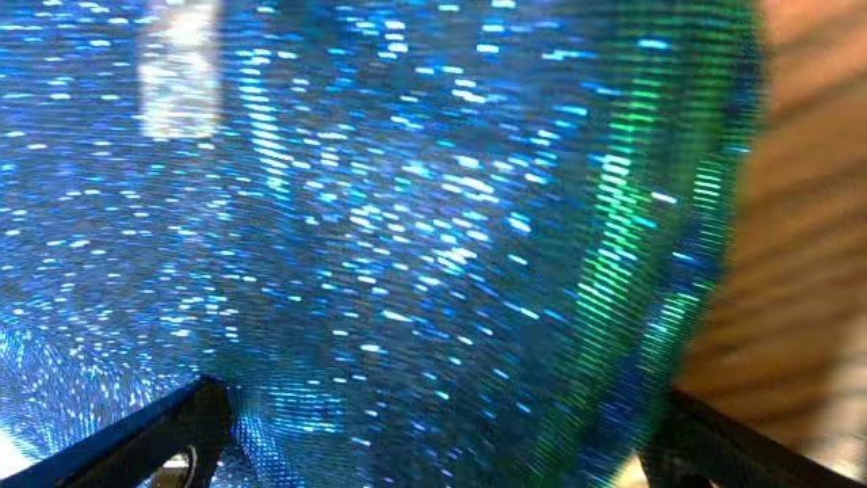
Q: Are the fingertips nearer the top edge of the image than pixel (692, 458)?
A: Yes.
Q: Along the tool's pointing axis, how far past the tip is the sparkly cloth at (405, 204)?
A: Approximately 1.3 centimeters.
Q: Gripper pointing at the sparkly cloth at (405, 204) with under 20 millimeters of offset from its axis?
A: No.
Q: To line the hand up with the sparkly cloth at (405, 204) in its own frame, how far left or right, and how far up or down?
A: Left 0.5 centimeters / up 4.1 centimeters.
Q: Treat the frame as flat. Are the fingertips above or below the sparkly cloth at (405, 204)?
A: Below.
